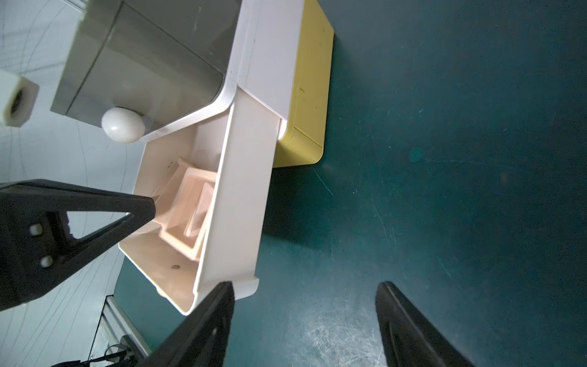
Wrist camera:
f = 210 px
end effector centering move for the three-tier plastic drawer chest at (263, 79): Left: 4 centimeters, up: 8 centimeters.
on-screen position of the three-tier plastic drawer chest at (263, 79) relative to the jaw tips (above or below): Above.
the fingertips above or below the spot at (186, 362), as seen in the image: Above.
